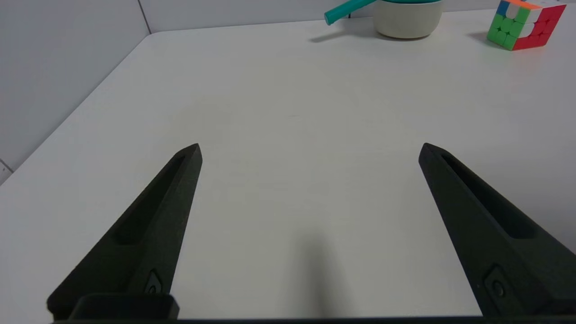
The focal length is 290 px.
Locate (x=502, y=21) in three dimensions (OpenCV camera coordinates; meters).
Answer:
(0.319, -0.203, 0.422)

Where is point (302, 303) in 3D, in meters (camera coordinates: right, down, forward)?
(0.010, 0.088, 0.177)

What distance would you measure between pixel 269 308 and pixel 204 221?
3.45 inches

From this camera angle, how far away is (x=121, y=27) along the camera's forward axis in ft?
1.618

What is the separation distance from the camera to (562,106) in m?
0.306

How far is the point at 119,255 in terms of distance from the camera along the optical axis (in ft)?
0.229

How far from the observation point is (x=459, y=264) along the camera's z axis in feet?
0.603

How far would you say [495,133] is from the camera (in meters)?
0.281

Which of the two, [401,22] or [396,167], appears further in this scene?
[401,22]

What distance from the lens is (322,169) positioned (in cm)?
26.4

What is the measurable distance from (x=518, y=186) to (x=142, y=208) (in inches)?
10.85

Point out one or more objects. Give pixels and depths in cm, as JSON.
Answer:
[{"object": "bowl", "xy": [407, 18], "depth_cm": 45.5}]

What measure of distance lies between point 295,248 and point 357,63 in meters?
0.308

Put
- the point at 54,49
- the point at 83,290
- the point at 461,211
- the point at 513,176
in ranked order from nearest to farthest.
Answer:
the point at 83,290 < the point at 461,211 < the point at 513,176 < the point at 54,49

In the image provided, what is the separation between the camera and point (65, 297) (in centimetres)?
6.1

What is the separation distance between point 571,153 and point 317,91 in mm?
255

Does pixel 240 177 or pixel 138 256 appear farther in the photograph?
pixel 240 177

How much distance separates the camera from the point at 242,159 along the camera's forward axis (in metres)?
0.281
